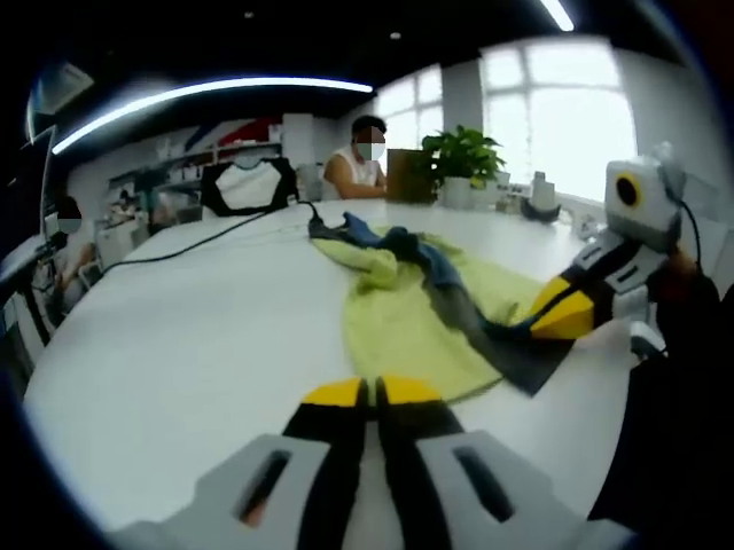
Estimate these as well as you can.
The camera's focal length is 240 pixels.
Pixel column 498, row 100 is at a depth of 1.887 m.
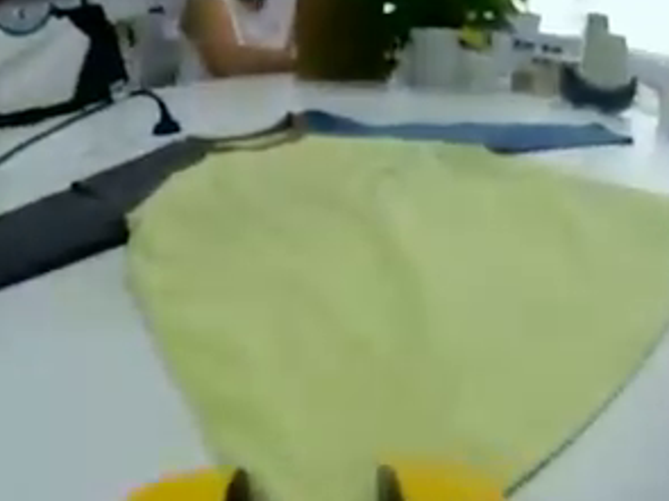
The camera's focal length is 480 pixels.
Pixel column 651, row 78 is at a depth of 1.805 m.
